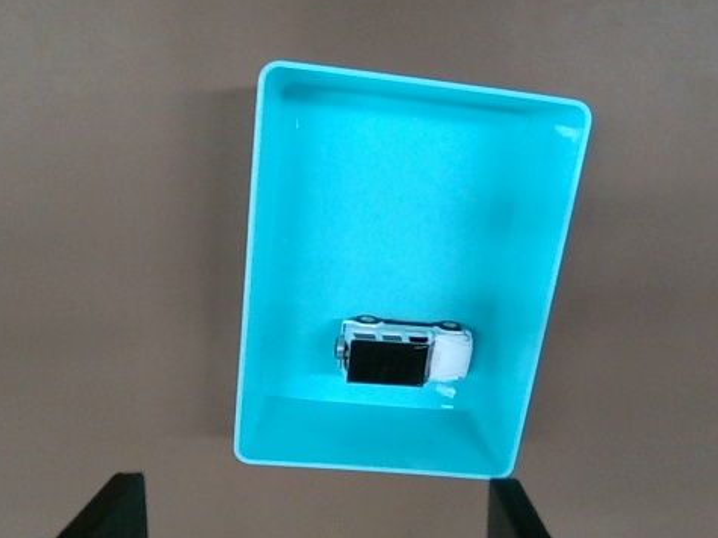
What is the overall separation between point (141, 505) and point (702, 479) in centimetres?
61.2

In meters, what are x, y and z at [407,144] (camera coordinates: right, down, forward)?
(0.039, -0.101, 0.477)

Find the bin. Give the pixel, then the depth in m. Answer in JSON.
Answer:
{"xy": [387, 200], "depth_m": 0.492}

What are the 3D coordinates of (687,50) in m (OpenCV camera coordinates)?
(0.266, -0.177, 0.472)

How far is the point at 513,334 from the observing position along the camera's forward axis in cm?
46.8

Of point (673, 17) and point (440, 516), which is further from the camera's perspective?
point (440, 516)

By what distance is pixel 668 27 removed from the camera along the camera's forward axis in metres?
0.467

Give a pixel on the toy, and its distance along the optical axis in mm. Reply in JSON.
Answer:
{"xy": [405, 349], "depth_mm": 498}

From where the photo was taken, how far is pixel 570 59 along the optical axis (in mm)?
472

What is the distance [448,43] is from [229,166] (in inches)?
7.93

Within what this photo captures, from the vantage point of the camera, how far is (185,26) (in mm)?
446

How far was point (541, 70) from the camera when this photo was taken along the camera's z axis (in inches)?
18.64

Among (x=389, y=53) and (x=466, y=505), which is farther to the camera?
(x=466, y=505)

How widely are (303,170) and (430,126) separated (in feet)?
0.355

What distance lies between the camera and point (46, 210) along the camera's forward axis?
0.478 m

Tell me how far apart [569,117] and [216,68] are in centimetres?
26.6

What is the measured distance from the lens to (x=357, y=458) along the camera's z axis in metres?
0.463

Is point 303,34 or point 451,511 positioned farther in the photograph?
point 451,511

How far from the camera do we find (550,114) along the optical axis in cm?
42.6
